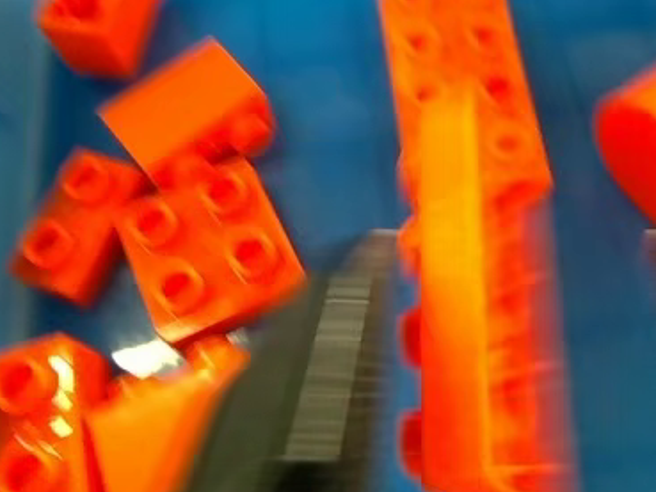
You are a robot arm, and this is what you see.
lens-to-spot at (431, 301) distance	10.6 centimetres
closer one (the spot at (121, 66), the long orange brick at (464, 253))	The long orange brick at (464, 253)
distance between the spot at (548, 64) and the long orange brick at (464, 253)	10.5 centimetres
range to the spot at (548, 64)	18.9 centimetres
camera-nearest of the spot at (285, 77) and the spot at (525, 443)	The spot at (525, 443)
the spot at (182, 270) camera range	15.9 centimetres
